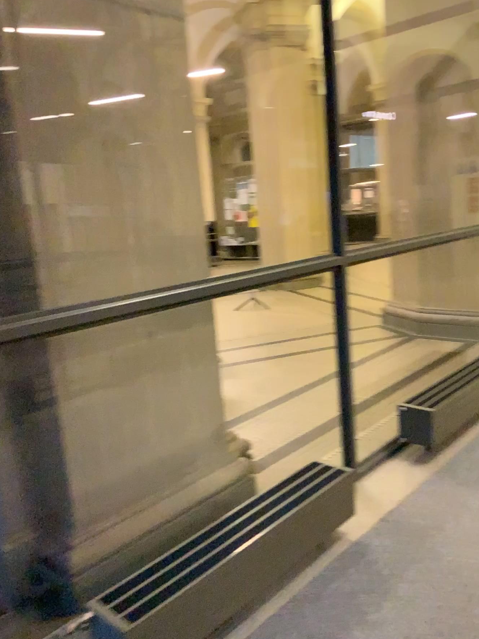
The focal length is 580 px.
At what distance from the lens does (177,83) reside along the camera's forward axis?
8.18 ft

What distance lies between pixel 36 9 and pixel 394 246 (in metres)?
2.06

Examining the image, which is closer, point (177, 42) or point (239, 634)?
point (239, 634)

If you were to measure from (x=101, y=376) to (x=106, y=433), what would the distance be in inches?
9.6

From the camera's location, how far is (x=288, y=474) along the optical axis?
313 centimetres

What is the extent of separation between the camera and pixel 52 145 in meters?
2.09

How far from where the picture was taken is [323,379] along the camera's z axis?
4715 millimetres

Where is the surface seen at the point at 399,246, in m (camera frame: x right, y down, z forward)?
(0.89, -0.41, 3.20)

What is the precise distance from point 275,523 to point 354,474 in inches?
38.1

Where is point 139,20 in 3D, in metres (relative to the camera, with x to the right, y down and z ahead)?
(-0.41, -1.22, 2.34)

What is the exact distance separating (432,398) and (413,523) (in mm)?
995

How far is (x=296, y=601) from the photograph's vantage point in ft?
6.77

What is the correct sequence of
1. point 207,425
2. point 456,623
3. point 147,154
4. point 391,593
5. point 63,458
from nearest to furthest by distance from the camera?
point 456,623, point 391,593, point 63,458, point 147,154, point 207,425

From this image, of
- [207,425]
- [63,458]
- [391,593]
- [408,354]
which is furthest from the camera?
[408,354]

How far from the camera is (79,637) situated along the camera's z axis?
5.46ft

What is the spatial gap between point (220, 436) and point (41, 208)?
1.48m

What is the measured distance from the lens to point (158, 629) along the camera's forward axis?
173 cm

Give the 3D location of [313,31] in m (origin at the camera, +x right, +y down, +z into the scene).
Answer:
(0.33, -1.29, 2.57)

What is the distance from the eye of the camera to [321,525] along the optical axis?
2475mm

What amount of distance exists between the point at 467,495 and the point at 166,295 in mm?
1723

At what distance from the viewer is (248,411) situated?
4014mm

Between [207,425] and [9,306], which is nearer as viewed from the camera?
[9,306]
